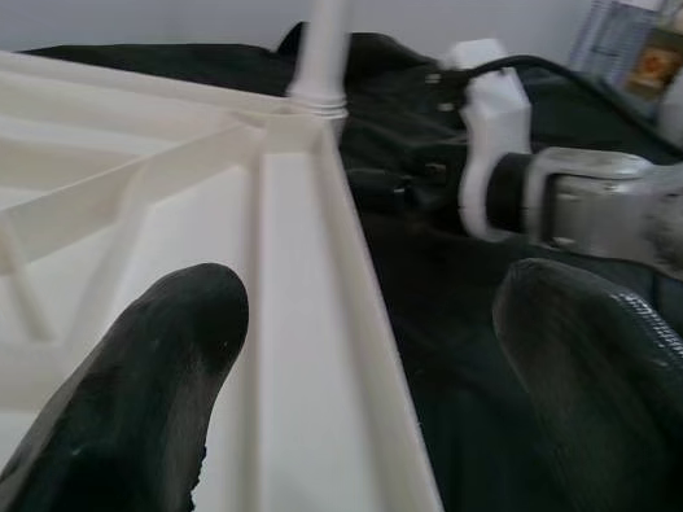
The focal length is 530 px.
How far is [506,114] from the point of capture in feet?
1.070

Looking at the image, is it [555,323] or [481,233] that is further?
[481,233]

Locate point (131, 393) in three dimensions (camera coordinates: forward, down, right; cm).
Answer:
(6.0, 1.6, -2.5)

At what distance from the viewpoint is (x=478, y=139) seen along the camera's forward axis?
1.062 feet

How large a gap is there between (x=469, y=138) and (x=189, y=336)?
286 mm

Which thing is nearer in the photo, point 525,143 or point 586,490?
point 586,490

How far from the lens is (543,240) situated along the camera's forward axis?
310 mm

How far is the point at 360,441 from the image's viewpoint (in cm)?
17.2

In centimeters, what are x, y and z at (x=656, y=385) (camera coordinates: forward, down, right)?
(6.3, 1.5, 3.7)

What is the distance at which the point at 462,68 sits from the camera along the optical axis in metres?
0.329

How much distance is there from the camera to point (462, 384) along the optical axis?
0.946 ft

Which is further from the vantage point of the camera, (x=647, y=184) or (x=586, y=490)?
(x=647, y=184)

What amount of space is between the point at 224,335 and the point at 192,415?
18 mm

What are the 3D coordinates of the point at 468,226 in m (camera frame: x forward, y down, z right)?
(0.334, -0.018, 0.080)

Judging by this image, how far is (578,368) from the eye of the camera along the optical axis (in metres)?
0.076

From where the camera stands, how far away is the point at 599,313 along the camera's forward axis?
0.247 feet

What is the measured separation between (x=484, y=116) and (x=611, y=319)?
0.269m

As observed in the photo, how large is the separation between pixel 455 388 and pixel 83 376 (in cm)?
24.6

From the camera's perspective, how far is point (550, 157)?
0.307 meters

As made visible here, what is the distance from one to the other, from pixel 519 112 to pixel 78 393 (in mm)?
324

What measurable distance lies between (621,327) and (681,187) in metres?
0.234
